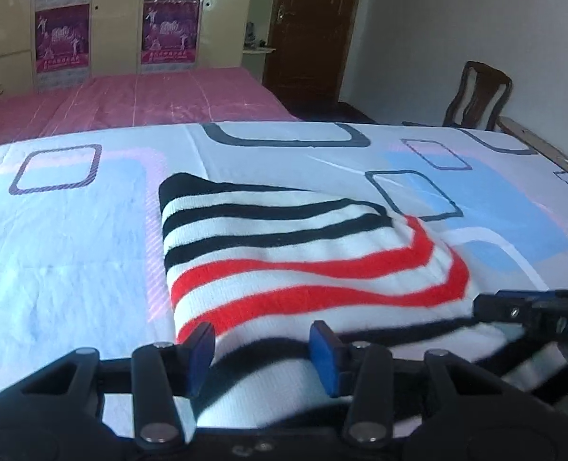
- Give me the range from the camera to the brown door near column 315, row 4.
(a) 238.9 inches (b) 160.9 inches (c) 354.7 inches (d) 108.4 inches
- d
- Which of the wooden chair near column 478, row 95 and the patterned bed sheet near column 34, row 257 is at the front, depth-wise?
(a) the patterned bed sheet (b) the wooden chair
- a
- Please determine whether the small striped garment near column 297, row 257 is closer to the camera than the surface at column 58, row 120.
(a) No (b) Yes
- b
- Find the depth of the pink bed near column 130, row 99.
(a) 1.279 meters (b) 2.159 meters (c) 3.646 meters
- a
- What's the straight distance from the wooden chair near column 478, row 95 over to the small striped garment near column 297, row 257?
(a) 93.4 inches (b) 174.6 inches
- a
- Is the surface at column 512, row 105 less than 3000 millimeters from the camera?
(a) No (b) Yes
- b
